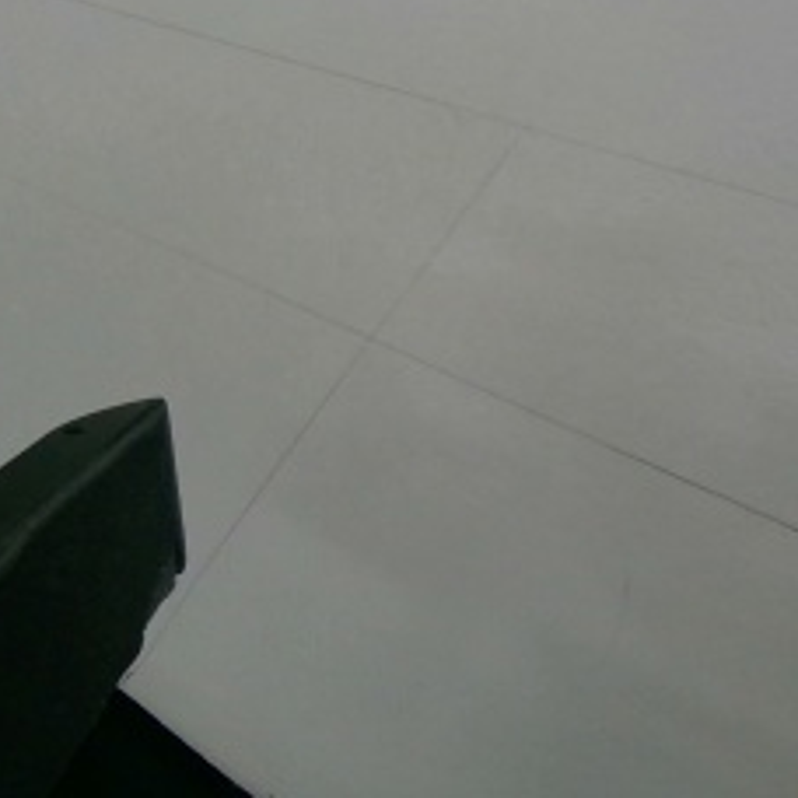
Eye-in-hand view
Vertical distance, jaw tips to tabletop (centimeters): 7.7
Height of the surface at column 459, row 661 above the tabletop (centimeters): 0.0
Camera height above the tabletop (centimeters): 17.7
